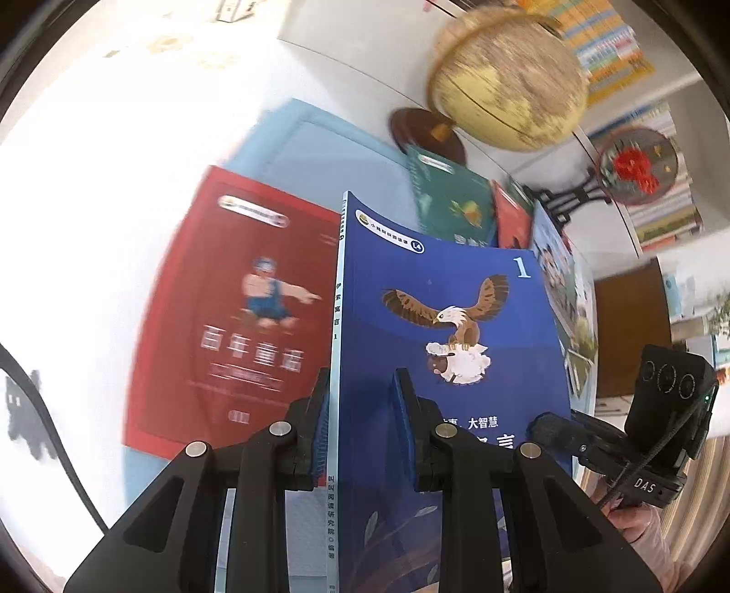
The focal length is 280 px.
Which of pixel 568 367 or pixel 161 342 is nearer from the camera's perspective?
pixel 161 342

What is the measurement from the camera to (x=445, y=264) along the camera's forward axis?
0.18m

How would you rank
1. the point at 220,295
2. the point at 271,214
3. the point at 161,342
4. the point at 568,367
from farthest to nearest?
the point at 568,367 → the point at 271,214 → the point at 220,295 → the point at 161,342

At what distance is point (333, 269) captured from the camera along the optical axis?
0.23m

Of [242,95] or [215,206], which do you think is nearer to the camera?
[215,206]

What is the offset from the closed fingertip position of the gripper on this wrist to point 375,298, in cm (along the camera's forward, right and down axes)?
(1.3, 0.7, -3.8)

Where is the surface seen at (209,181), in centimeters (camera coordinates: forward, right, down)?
(19.2, -12.6, -10.2)

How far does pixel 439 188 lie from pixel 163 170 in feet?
0.97

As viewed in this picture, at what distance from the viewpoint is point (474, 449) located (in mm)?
66

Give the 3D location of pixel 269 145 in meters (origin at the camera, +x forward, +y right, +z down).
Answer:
(0.227, -0.088, -0.151)

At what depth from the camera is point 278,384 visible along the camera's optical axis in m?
0.19

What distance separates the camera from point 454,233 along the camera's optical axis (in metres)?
0.30

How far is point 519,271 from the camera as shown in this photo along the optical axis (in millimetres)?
185

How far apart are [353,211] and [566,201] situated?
539 millimetres

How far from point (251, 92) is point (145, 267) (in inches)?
9.05

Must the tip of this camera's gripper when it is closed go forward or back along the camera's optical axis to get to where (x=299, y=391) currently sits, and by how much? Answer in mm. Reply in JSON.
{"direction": "forward", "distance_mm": 64}

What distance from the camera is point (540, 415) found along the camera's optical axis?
137 millimetres

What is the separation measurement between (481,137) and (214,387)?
34.8cm

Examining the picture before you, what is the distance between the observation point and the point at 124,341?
14.8 centimetres

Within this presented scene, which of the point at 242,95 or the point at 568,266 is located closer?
the point at 242,95

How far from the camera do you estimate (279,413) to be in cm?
18.4

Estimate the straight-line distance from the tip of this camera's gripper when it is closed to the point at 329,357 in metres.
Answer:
0.08

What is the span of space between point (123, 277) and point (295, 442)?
0.625ft

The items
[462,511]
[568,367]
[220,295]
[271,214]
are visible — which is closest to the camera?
[462,511]

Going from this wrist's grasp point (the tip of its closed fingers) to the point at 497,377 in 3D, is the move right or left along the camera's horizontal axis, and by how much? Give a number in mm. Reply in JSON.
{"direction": "right", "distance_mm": 82}

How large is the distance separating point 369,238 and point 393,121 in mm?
264

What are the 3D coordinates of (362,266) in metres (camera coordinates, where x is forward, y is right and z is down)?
(0.146, 0.000, -0.020)
